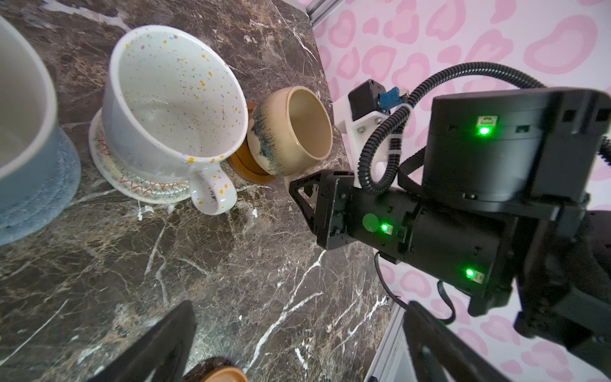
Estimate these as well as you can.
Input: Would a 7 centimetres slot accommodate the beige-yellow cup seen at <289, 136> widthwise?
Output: No
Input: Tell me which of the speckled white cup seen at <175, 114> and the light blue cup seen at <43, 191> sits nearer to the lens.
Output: The light blue cup
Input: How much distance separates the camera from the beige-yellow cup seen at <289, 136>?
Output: 22.8 centimetres
